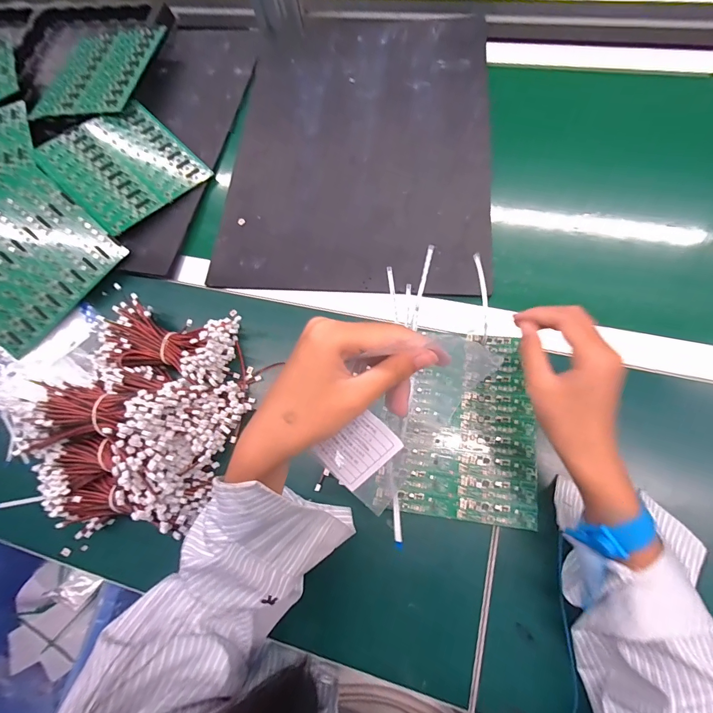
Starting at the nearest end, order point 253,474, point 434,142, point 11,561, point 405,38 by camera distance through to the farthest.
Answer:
point 253,474, point 434,142, point 405,38, point 11,561

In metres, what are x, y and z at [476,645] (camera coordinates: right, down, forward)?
(0.110, 0.266, 0.340)

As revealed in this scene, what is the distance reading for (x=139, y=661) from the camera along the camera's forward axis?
0.770 feet

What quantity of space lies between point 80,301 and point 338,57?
0.532 meters

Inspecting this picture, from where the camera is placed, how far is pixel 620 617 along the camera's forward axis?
10.44 inches

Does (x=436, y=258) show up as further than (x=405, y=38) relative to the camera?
No

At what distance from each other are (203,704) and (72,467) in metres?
0.269

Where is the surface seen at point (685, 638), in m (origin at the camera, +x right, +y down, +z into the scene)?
(0.225, 0.193, 0.253)

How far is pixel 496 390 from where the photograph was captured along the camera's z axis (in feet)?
1.312

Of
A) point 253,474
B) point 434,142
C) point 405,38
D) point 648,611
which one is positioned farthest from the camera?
point 405,38

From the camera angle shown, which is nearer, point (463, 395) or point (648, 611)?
point (648, 611)

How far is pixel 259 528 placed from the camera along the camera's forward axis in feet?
0.862

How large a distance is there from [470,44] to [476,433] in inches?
22.55

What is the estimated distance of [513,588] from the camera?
0.350 meters

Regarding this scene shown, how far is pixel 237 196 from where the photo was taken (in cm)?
52.0

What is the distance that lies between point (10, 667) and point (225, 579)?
31.04 inches

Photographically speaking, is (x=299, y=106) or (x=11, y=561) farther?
(x=11, y=561)

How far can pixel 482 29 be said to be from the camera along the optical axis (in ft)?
1.830

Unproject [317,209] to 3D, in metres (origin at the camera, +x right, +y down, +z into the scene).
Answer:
(-0.054, -0.200, 0.504)

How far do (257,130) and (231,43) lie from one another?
210 mm

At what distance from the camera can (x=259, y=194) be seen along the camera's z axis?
0.520m

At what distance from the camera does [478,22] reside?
0.563 m

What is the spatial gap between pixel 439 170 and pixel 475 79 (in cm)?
16.4
